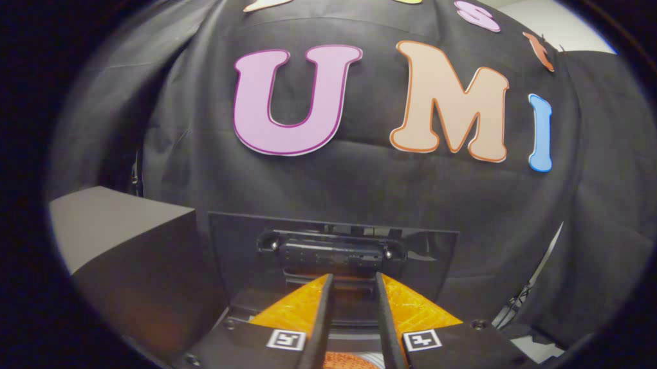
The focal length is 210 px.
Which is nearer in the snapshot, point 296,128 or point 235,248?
point 235,248

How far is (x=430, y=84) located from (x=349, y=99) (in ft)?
0.581

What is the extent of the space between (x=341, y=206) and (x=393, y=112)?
0.243 m

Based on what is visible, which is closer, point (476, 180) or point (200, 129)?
point (476, 180)

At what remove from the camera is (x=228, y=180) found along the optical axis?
0.453 metres

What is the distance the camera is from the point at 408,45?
0.349m

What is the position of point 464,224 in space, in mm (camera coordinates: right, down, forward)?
(318, 106, 416)

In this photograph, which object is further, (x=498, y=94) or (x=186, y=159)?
(x=186, y=159)

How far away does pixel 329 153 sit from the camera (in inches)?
16.29

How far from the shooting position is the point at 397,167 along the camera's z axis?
15.96 inches

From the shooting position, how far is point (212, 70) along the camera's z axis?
1.331 ft

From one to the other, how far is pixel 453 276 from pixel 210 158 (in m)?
0.711

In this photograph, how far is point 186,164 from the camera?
18.09 inches

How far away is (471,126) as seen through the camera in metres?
0.368

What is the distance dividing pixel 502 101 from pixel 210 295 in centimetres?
77.9

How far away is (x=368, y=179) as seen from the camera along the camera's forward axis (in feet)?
1.363

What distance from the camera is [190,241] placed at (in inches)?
9.58

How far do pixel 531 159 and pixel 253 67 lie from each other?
760 mm

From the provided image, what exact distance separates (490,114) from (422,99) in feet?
0.595

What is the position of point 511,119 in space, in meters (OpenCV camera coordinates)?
(0.447, -0.200, 0.358)

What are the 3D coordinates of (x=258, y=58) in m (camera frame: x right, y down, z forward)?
(-0.180, -0.339, 0.395)
